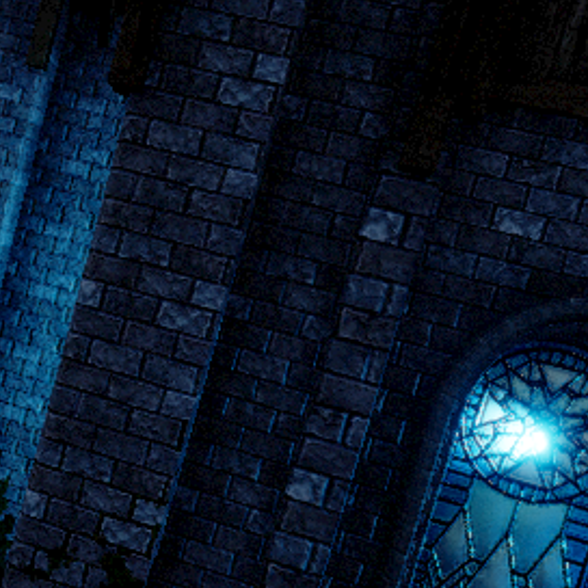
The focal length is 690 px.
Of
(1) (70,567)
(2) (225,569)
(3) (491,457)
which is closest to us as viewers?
(1) (70,567)

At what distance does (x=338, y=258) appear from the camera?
5.22 metres

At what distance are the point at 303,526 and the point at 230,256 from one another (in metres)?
2.04

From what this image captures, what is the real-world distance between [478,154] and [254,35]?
1.78 metres

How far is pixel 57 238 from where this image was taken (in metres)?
8.13

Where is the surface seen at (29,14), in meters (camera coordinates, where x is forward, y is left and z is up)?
(8.00, 3.14, 3.28)

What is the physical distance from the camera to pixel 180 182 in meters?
4.71

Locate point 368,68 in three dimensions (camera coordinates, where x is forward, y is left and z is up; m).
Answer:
(5.32, -0.47, 1.59)

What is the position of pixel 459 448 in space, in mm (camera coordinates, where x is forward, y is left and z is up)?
(5565, -1212, -1205)

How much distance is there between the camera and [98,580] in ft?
14.8

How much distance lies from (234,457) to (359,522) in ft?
3.33

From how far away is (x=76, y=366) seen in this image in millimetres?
4595

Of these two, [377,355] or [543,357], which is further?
[543,357]

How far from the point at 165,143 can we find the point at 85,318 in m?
1.31

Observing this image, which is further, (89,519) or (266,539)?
(266,539)

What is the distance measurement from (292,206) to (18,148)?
4321mm

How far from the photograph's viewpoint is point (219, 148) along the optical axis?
474 centimetres

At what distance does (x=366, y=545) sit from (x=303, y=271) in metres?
2.05

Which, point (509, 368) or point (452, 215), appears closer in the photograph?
point (452, 215)

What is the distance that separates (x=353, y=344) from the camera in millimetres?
5120

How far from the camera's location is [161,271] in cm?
467

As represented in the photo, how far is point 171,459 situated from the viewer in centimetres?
459

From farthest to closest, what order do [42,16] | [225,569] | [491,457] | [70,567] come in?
[42,16] → [491,457] → [225,569] → [70,567]
